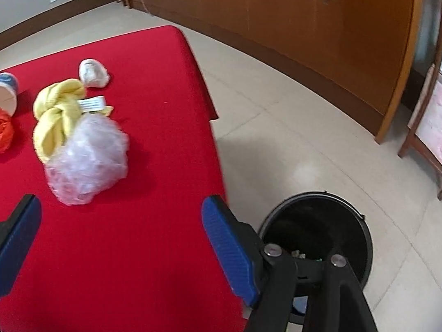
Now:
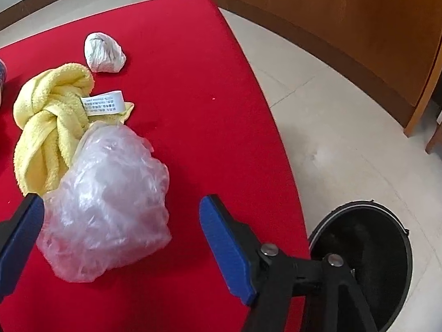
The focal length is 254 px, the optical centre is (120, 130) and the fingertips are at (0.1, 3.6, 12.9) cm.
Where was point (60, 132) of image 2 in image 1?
[65, 119]
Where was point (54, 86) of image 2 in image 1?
[61, 93]
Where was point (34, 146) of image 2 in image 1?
[47, 128]
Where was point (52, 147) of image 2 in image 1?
[58, 129]
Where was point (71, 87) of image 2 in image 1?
[71, 94]
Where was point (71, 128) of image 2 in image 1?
[71, 117]
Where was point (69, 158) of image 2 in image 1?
[69, 134]
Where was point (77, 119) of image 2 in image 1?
[75, 112]
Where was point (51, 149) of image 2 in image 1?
[58, 130]
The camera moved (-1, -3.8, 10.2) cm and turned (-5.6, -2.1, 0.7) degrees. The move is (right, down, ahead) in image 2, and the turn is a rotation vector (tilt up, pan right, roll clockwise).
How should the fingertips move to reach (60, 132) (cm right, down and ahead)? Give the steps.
In image 1: (65, 119)
Lens distortion: small
Without the rotation = (65, 119) rotated by (5.6, 2.1, -0.7) degrees = (74, 95)
Parallax in y = 95 - 132 = -37 px
Pixels from centre = 95 - 130 = -35 px
Depth = (focal length * move down - pixels from centre * move ahead) / parallax = (254 * (-3.8) - (-35) * 10.2) / (-37) = (-965.2 - (-357)) / (-37) = -608.2 / (-37) = 16.4 cm
Right of the camera = (x - centre x) * depth / focal length = (60 - 120) * 16.4 / 254 = -3.9 cm
Down from the camera = (y - centre y) * depth / focal length = (132 - 130) * 16.4 / 254 = 0.1 cm
From the fingertips = (right, down, depth) - fingertips = (-3.9, 0.1, 16.4) - (0.1, 3.6, 12.9) = (-4.0, -3.5, 3.5) cm
Would the fingertips close on that exact spot? no
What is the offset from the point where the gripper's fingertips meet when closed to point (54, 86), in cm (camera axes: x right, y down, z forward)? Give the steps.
In image 1: (61, 93)
Lens distortion: small
Without the rotation = (61, 93) rotated by (5.6, 2.1, -0.7) degrees = (69, 68)
Parallax in y = 68 - 86 = -18 px
Pixels from centre = 68 - 130 = -62 px
Depth = (focal length * move down - pixels from centre * move ahead) / parallax = (254 * (-3.8) - (-62) * 10.2) / (-18) = (-965.2 - (-632.4)) / (-18) = -332.8 / (-18) = 18.5 cm
Right of the camera = (x - centre x) * depth / focal length = (54 - 120) * 18.5 / 254 = -4.8 cm
Down from the camera = (y - centre y) * depth / focal length = (86 - 130) * 18.5 / 254 = -3.2 cm
From the fingertips = (right, down, depth) - fingertips = (-4.8, -3.2, 18.5) - (0.1, 3.6, 12.9) = (-4.9, -6.8, 5.6) cm
Would the fingertips close on that exact spot? no
